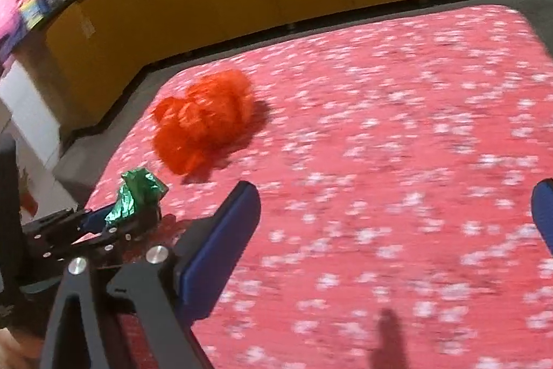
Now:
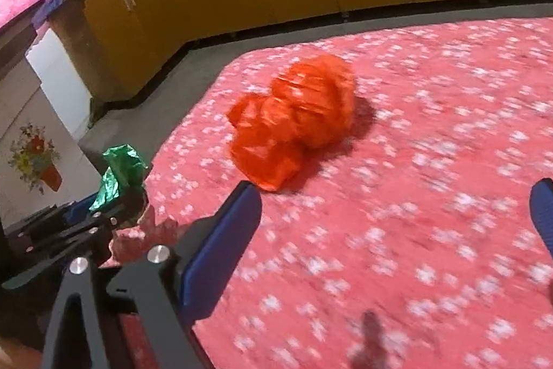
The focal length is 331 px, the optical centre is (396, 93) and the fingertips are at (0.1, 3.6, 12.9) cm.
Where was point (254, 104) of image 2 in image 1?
[171, 108]
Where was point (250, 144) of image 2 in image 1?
[168, 143]
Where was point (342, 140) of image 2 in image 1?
[236, 137]
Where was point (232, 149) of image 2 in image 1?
[156, 149]
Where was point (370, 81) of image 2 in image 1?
[266, 87]
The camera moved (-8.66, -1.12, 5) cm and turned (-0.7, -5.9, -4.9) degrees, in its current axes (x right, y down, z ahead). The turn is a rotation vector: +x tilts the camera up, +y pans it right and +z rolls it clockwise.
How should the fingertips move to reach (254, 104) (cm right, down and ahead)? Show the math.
Same point in image 1: (171, 108)
Lens distortion: too large to triangulate
Depth ≈ 23.2 cm
Right of the camera ≈ -10.7 cm
Down from the camera ≈ 0.8 cm
Offset = (right, down, depth) - fingertips = (-10.7, 0.8, 23.2) - (0.1, 3.6, 12.9) = (-10.8, -2.8, 10.3) cm
Between the fingers? no
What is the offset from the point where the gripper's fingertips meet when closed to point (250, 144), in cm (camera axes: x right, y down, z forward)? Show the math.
Same point in image 1: (168, 143)
Lens distortion: too large to triangulate
Depth ≈ 22.4 cm
Right of the camera ≈ -10.7 cm
Down from the camera ≈ 3.7 cm
Offset = (right, down, depth) - fingertips = (-10.7, 3.7, 22.4) - (0.1, 3.6, 12.9) = (-10.8, 0.1, 9.5) cm
Between the fingers? no
